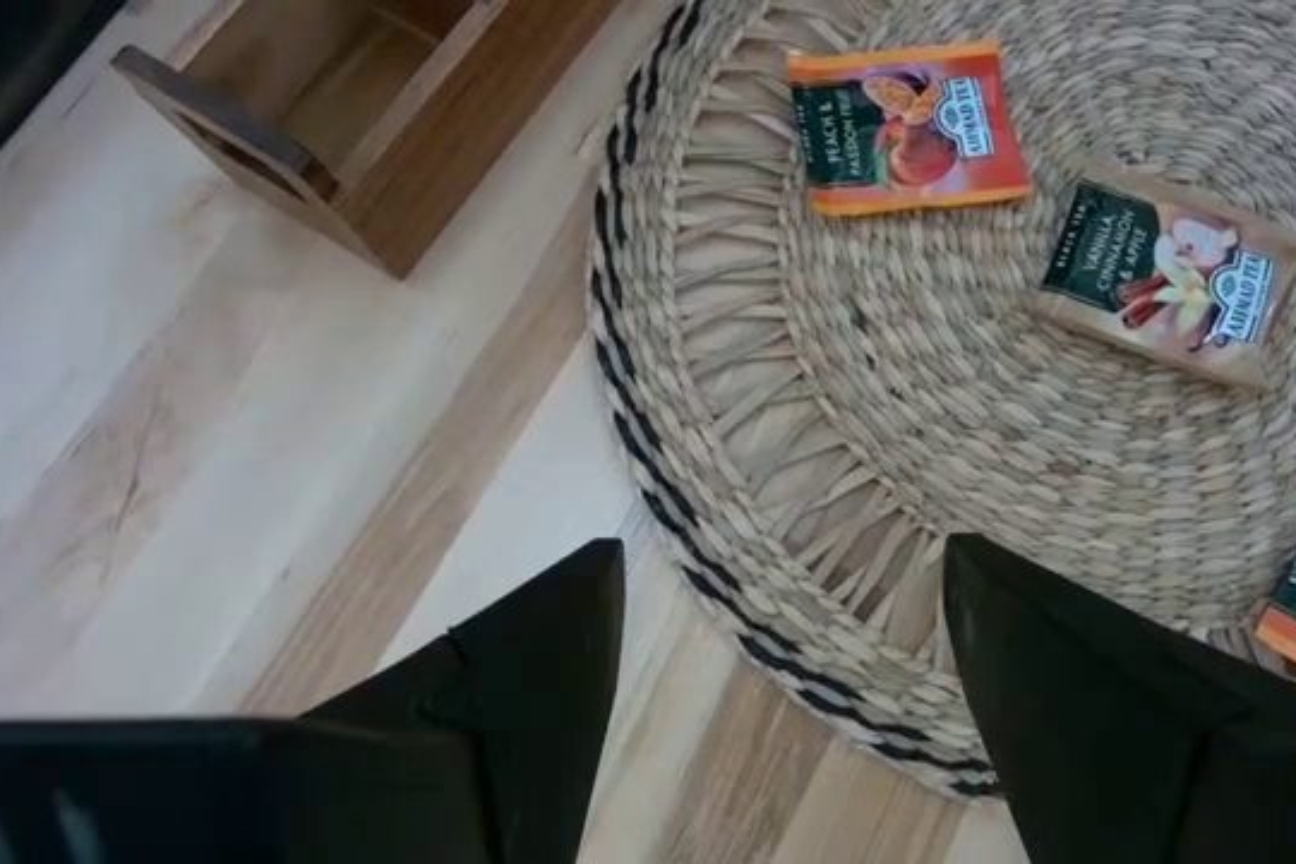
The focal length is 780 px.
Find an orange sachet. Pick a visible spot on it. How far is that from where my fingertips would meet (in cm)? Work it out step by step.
Where the fingertips would meet: pixel (789, 577), depth ≈ 11.0 cm
Orange sachet: pixel (908, 135), depth ≈ 26.6 cm
Ahead = object depth - fingertip depth = 26.6 - 11.0 = 15.6 cm
Right of the fingertips ≈ 5.6 cm
Down from the fingertips ≈ -12.4 cm
Straight-line distance = sqrt(ahead^2 + right^2 + down^2) = sqrt(15.6^2 + 5.6^2 + (-12.4)^2) = 20.7 cm
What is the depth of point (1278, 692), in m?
0.063
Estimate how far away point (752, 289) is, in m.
0.262
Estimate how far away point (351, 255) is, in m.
0.268
